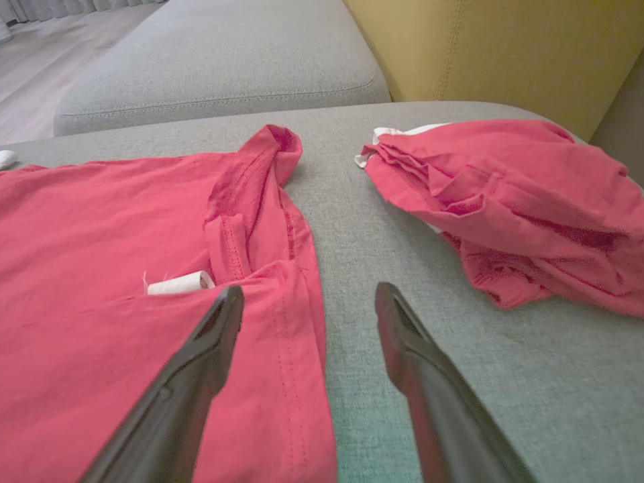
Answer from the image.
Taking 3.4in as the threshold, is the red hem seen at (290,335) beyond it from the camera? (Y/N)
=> Y
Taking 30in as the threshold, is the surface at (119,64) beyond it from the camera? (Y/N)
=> N
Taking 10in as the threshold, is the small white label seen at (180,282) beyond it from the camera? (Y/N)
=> N
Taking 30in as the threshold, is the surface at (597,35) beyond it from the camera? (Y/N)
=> N
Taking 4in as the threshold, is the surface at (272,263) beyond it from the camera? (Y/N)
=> Y
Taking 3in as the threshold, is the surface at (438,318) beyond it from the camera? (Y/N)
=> Y
